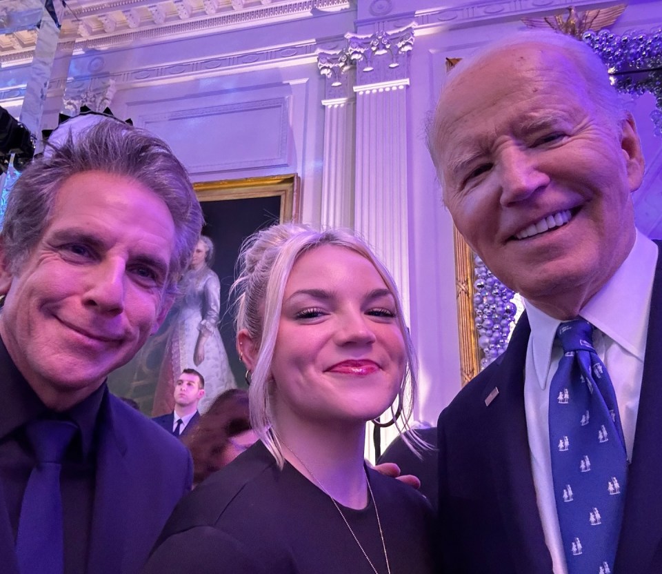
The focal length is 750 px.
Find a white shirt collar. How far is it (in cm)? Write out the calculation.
Location: (606, 308)
Edges: (533, 362), (654, 272)
Size in the image = √((654 - 533)² + (362 - 272)²) = 151 px
Real size ≈ 15.6 cm
Depth = focal length · real size / size in the image = 750 · 15.6 / 151 = 77.5 cm
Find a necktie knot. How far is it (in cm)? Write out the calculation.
Location: (50, 439)
Edges: (32, 446), (77, 427)
Size in the image = √((77 - 32)² + (446 - 427)²) = 49 px
Real size ≈ 5.1 cm
Depth = focal length · real size / size in the image = 750 · 5.1 / 49 = 78.1 cm
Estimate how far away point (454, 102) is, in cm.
84.1
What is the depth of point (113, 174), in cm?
85.4
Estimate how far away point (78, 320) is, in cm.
79.5
